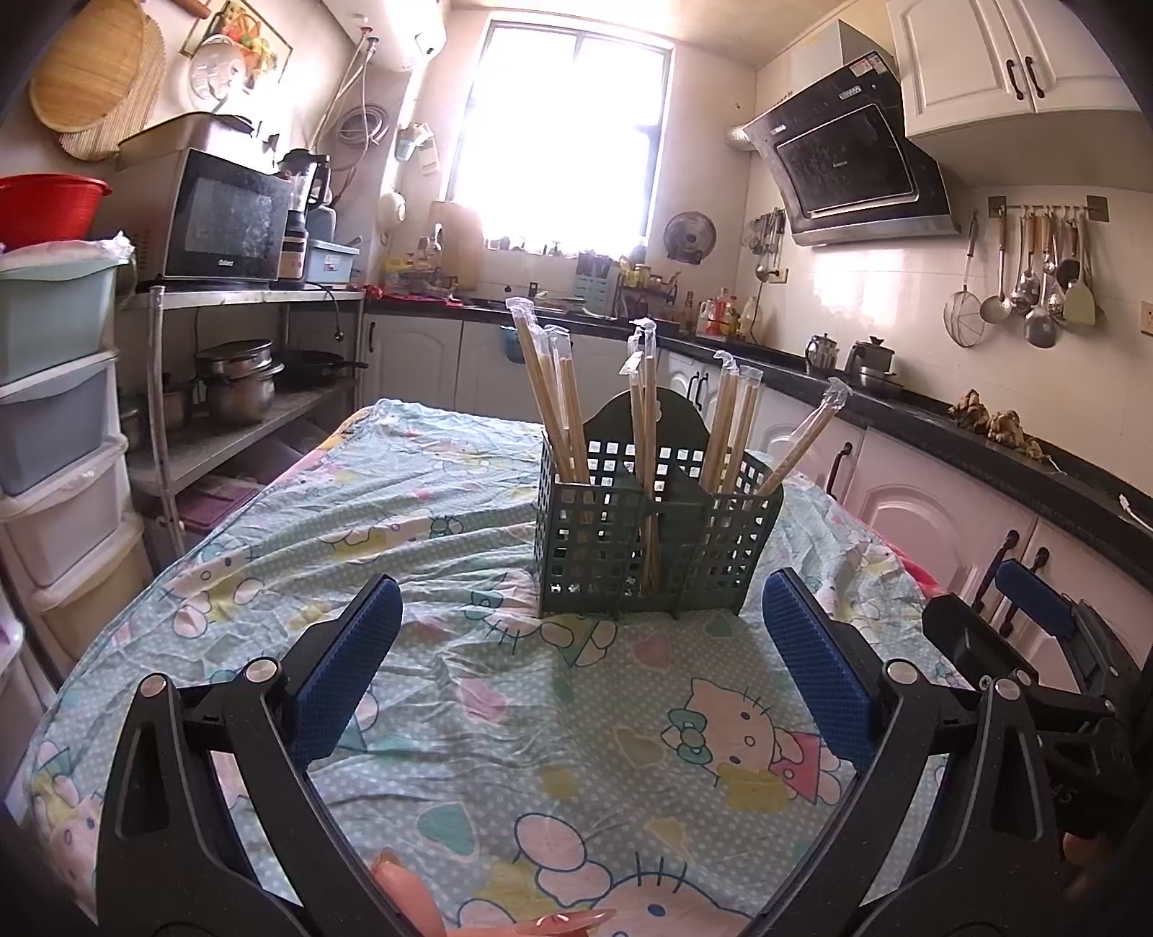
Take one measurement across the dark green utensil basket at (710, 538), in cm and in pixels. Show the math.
Physical span ≈ 17.4 cm
Edge pixels: (659, 388), (659, 610)
Apparent span = 610 − 388 = 222 px
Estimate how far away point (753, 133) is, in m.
1.386
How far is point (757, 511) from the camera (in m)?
0.312
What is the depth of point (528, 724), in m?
0.212
